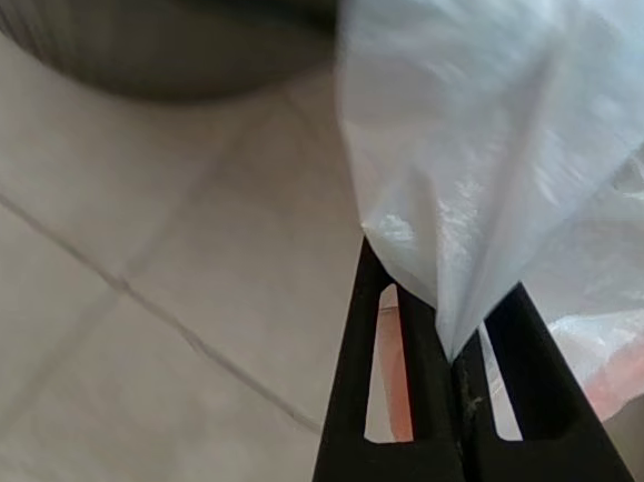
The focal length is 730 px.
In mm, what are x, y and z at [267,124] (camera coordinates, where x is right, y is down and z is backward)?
(-26, -55, -347)

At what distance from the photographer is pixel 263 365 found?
351 millimetres

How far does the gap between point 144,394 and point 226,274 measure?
6.5cm

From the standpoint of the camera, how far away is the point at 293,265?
13.96 inches

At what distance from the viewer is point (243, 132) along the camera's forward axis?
34.3cm

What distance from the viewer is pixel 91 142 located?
32.0 centimetres

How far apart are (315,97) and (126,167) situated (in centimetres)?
9.6

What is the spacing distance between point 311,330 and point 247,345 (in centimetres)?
3.3

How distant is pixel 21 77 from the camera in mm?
309

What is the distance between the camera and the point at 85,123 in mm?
319

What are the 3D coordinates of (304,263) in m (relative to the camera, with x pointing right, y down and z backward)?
(-0.009, 0.011, -0.357)

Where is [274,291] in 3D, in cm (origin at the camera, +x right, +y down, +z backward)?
(-2.3, 2.4, -35.2)

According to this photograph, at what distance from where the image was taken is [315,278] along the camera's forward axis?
0.359 m

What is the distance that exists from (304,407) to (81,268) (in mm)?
124

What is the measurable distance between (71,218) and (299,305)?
0.111 m

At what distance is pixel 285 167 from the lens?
1.154 ft

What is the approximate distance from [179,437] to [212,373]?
32 mm

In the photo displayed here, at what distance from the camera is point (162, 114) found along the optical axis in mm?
329
